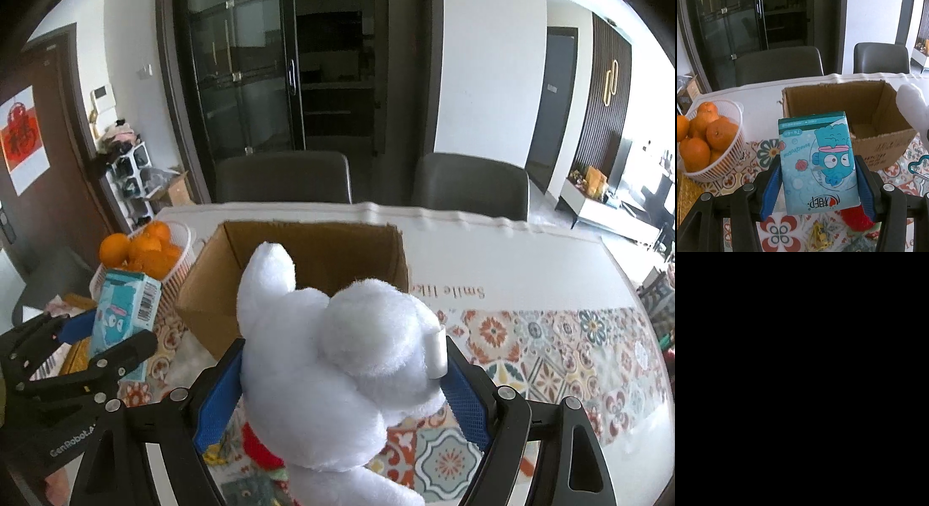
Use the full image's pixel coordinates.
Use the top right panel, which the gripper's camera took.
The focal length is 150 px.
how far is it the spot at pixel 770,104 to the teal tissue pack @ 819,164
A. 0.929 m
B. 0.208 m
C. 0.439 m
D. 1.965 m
C
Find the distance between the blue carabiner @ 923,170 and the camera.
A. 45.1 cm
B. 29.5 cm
B
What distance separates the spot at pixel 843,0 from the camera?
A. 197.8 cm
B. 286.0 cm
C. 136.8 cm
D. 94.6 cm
D
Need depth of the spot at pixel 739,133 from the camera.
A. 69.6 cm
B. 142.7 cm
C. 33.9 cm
C
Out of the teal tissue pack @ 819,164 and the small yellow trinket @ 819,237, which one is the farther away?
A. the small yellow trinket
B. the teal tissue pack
A
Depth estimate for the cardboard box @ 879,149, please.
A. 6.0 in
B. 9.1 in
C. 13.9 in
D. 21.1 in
B
